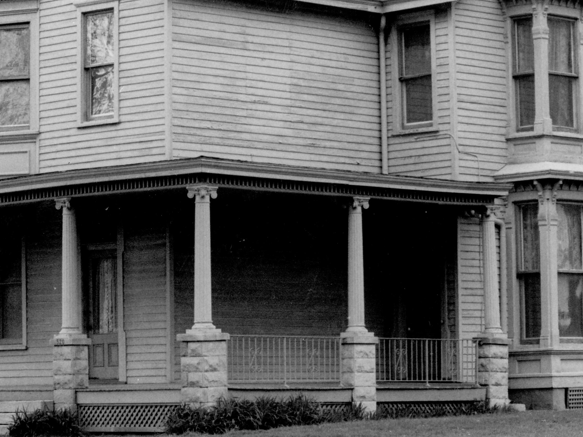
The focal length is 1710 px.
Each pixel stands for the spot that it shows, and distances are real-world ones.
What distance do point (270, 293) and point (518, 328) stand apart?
13.9 ft

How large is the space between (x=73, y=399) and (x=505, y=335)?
699 centimetres

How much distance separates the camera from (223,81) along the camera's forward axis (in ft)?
87.7

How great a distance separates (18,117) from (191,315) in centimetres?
451

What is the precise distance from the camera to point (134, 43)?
26.5 metres

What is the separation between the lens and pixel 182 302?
26.6 m

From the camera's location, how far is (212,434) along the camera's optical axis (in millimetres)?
23514

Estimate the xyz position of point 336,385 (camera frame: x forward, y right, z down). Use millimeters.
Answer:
(26601, 695, 2585)

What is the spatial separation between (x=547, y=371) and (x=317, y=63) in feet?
20.6

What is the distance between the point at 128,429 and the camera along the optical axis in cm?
2503

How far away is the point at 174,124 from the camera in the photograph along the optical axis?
25991 millimetres

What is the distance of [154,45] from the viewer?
2623 cm

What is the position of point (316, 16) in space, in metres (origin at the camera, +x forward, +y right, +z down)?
(28.08, 0.41, -3.33)

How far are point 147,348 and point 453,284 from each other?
17.1 feet

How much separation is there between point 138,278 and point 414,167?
16.4 feet

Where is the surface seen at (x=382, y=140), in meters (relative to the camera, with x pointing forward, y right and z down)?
(28.82, 1.53, -1.32)

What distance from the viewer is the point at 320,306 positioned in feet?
92.7

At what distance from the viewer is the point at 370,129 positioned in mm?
28753
